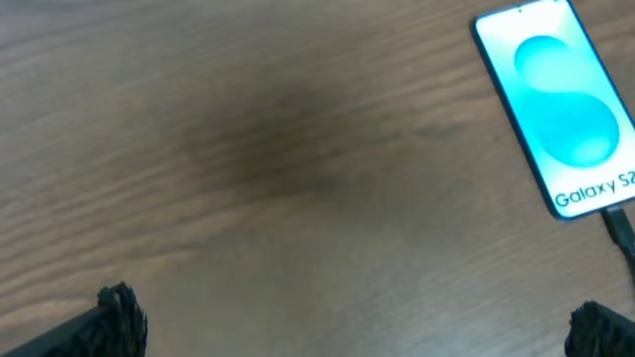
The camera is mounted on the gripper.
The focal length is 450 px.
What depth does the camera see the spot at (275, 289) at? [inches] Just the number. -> 11.4
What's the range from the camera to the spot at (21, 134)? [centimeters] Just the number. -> 34.2
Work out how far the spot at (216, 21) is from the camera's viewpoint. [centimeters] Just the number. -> 35.1
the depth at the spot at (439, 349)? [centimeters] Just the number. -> 26.7
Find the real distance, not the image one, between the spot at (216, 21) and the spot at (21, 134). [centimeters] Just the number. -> 16.3
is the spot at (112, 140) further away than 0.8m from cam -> No
